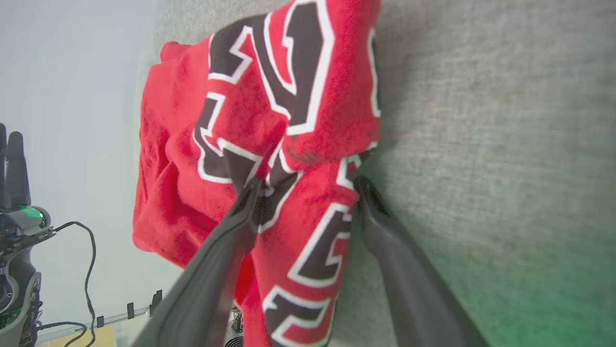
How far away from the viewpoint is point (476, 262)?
0.064 metres

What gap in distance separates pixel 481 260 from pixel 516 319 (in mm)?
18

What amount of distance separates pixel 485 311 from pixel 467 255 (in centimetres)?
1.7

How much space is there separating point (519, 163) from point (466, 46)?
0.109 ft

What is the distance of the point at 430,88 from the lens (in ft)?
0.231

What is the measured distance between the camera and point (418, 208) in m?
0.075

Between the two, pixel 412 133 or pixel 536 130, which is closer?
pixel 536 130

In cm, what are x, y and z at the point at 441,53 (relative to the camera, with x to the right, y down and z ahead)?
(3.9, -3.4, 6.7)

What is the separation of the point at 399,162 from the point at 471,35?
40 millimetres

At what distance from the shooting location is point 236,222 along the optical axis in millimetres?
82

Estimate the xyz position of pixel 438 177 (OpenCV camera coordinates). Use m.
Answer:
(0.040, 0.002, 0.070)

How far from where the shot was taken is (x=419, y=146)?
74 mm

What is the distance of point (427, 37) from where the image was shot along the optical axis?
0.070m

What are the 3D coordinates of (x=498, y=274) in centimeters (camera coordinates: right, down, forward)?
(5.2, 2.8, 6.1)

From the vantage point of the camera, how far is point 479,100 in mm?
61

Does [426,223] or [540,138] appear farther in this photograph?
[426,223]

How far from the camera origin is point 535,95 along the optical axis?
0.171 feet

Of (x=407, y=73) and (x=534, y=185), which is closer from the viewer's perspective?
(x=534, y=185)

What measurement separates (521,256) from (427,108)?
4.7 cm

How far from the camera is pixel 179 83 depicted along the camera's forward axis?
158mm

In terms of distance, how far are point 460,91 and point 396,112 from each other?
0.065 feet
